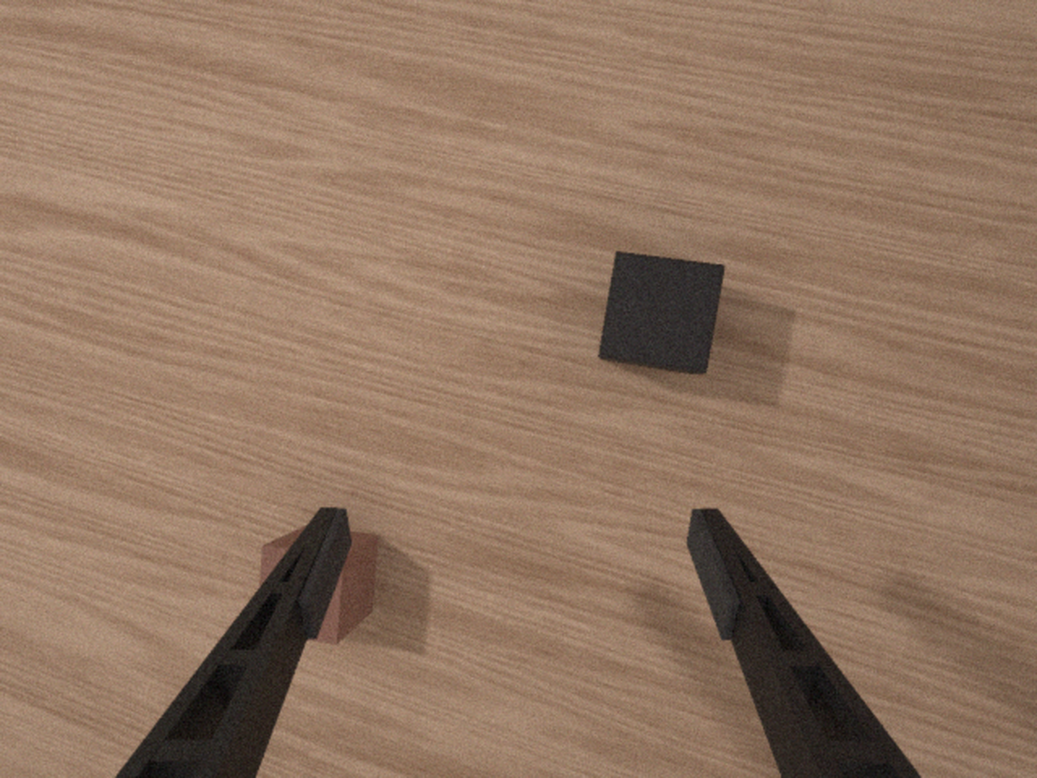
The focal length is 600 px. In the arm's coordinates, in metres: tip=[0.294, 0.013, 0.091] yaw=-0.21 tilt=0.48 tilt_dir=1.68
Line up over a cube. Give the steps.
Cube: at (661, 313)
Going straight down, the gripper lands at: (555, 472)
Error right in the image: about 0.036 m
Error up in the image: about 0.055 m
Image right, in the arm's axes = (cos(yaw), sin(yaw)) = (cos(-0.21), sin(-0.21)) = (0.978, -0.208)
Image up, in the arm's axes = (-sin(yaw), cos(yaw)) = (0.208, 0.978)
Move = error right * image right + error up * image up = 0.036 * (0.978, -0.208) + 0.055 * (0.208, 0.978) = (0.047, 0.046) m
Target = tip + move = (0.294, 0.013) + (0.047, 0.046) = (0.341, 0.059) m
Distance to move = sqrt(0.047^2 + 0.046^2) = 0.066 m
Lined up before moving (within 0.02 m)? 0.066 >= 0.02, so no
